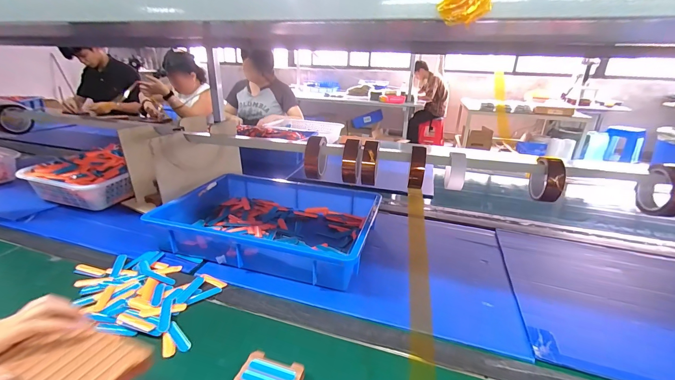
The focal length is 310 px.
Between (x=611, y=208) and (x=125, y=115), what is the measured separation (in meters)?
2.598

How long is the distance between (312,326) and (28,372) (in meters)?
0.314

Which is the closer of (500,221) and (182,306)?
(182,306)

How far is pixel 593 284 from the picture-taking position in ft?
1.963

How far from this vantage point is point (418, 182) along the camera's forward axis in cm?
66.7

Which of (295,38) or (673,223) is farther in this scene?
(295,38)

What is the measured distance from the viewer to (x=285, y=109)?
194.8 centimetres

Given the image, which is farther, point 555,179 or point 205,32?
point 205,32

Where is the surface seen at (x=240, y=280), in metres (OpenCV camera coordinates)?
(-0.175, 0.164, 0.562)

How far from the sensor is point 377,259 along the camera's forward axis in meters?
0.638

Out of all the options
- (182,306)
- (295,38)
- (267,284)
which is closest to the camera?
(182,306)

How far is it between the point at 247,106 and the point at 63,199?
50.08 inches

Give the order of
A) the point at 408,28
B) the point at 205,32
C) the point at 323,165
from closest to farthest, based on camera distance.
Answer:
1. the point at 323,165
2. the point at 205,32
3. the point at 408,28

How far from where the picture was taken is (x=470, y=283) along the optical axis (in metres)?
0.578

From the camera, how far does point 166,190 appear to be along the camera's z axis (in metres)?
0.772

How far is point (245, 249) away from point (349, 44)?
1.824 meters

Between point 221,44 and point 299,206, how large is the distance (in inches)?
41.47

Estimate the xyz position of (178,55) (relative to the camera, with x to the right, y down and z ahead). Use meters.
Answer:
(-1.016, -0.855, 1.983)

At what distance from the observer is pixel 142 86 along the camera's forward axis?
1.715 metres

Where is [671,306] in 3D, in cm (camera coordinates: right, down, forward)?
(58.7, 20.4, 54.7)

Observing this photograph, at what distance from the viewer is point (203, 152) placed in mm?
823

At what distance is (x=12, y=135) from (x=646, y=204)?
5.641ft

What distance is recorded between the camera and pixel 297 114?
6.008ft
